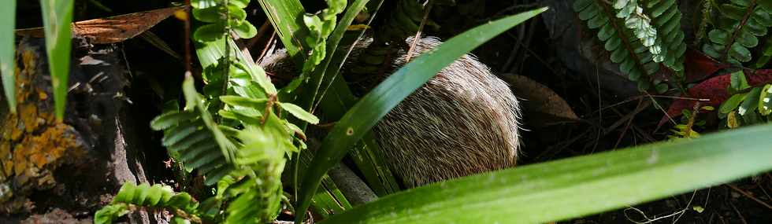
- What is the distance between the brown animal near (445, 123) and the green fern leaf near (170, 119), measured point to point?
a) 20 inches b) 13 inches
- b
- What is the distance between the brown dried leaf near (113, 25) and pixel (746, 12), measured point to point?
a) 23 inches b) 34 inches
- a
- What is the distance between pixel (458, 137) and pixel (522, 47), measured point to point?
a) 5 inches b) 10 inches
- b
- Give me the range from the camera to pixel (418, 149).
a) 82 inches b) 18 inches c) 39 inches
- c
